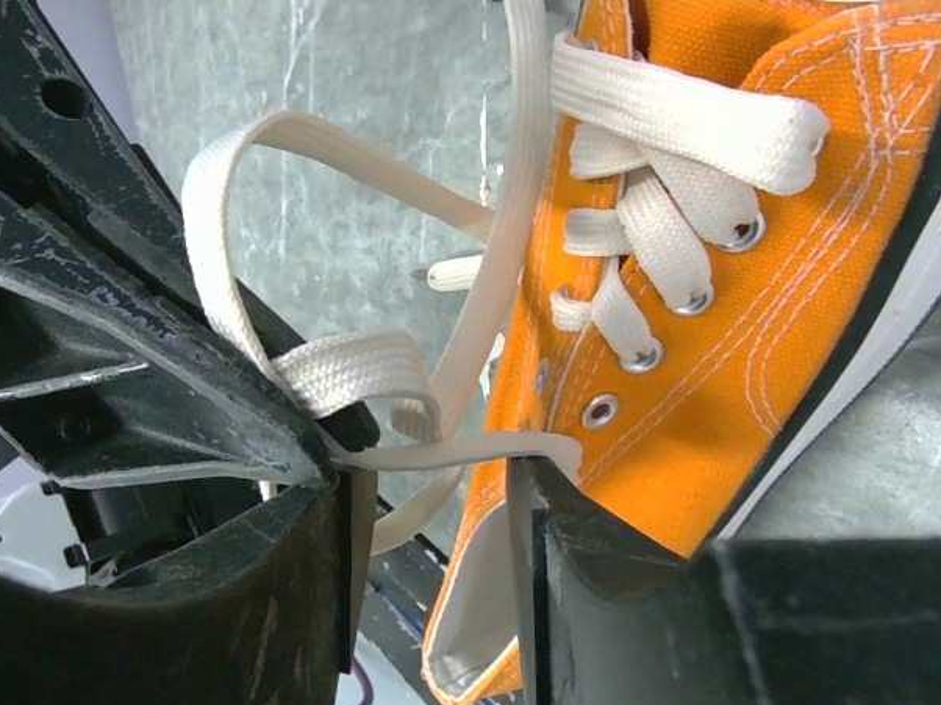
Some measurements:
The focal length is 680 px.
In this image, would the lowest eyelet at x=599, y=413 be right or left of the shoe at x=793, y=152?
Left
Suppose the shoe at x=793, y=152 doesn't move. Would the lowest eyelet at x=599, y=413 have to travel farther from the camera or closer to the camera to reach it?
Closer
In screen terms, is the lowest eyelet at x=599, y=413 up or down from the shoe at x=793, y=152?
Down
